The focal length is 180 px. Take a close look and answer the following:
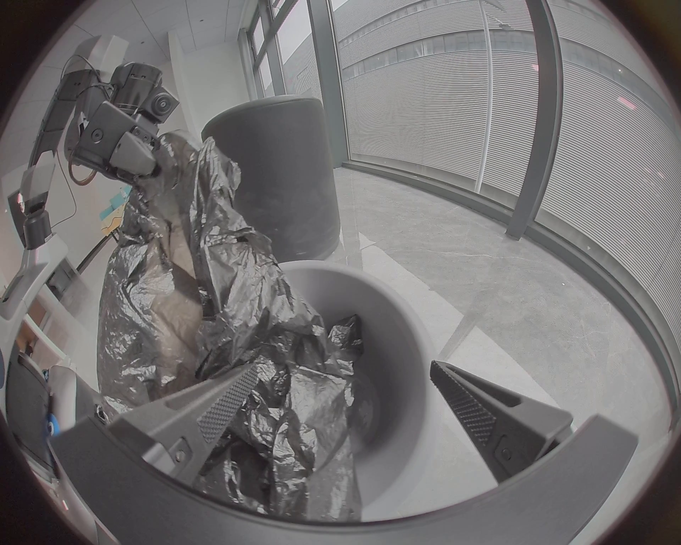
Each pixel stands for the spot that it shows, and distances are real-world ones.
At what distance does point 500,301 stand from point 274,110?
61.4cm

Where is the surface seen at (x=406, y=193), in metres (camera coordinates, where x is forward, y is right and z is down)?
(0.821, 0.329, -0.387)

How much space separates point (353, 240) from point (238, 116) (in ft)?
1.44

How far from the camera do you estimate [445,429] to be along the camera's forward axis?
0.17 meters

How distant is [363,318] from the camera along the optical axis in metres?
0.17

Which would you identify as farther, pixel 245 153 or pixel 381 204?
pixel 381 204

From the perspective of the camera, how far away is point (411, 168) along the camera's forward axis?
0.92 meters

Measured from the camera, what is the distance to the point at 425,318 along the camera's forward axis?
33.1cm

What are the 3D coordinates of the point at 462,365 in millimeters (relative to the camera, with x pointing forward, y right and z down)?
(251, 207, 156)

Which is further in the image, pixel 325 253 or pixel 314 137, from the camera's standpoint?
pixel 325 253

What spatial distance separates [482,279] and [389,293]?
15.27 inches

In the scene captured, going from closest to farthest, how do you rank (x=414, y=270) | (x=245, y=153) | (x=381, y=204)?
(x=245, y=153) → (x=414, y=270) → (x=381, y=204)

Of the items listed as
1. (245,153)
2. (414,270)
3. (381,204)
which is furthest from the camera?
(381,204)

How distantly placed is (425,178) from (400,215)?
0.43 metres

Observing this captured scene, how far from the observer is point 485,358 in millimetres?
249

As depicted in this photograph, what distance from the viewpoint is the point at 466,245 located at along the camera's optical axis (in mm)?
483

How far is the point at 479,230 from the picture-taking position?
1.766 feet

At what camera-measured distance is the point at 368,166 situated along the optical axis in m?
1.16

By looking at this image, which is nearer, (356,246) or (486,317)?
(486,317)

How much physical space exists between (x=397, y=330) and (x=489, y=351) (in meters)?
0.27

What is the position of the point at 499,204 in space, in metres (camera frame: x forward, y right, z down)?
(0.576, 0.663, -0.282)

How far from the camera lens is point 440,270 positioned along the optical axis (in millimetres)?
422

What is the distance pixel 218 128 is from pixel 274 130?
0.395 ft
